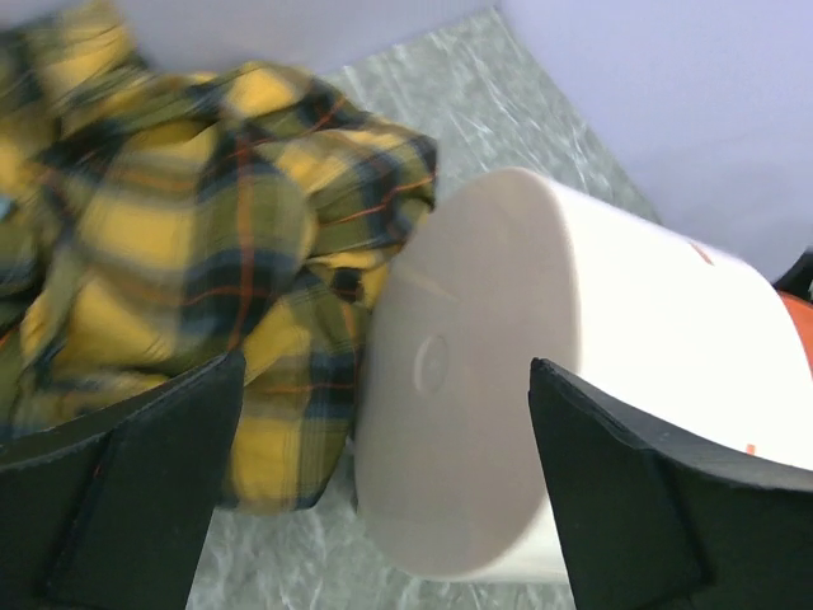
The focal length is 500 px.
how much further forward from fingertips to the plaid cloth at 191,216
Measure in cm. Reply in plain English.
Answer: Counting only the direction the gripper points, the plaid cloth at 191,216 is ahead of the jaw tips by 15.2 cm.
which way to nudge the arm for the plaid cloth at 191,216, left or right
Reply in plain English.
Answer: In this image, the plaid cloth at 191,216 sits on the gripper's left.
